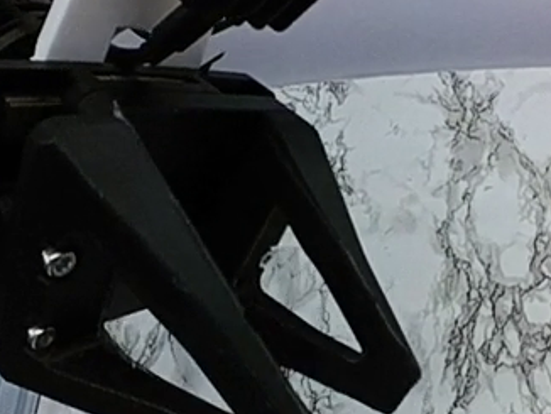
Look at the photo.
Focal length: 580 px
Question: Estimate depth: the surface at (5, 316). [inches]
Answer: 4.4

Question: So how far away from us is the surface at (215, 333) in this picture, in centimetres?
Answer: 9.4

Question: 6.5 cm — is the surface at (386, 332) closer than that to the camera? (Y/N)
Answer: N

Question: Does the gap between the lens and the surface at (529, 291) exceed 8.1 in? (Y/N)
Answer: Y

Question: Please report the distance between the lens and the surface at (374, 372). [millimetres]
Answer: 137

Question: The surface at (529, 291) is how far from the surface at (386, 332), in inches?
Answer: 11.6

